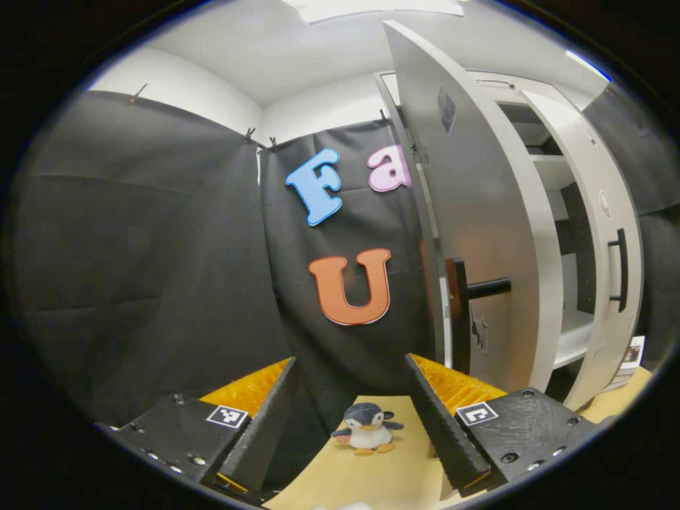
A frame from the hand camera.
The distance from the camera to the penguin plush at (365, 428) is 443 mm.
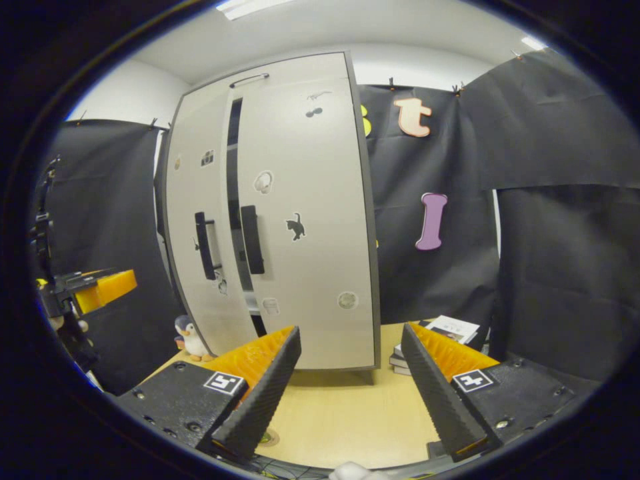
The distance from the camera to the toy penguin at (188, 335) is 598 mm.
